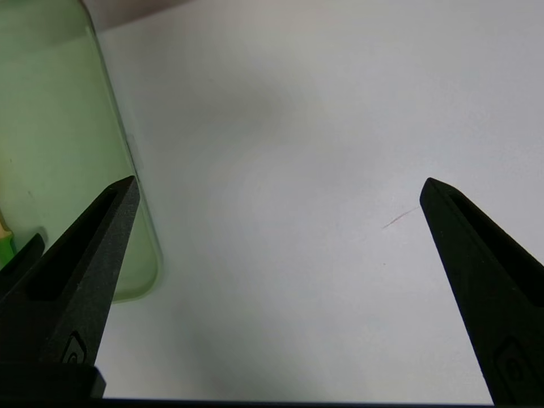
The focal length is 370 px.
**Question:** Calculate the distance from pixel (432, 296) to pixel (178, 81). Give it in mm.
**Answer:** Just about 272 mm.

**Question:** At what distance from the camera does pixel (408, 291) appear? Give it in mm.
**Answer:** Its depth is about 313 mm.

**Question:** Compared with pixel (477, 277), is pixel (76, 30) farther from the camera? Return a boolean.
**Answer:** True

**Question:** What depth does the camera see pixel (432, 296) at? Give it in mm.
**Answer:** Somewhere near 313 mm.

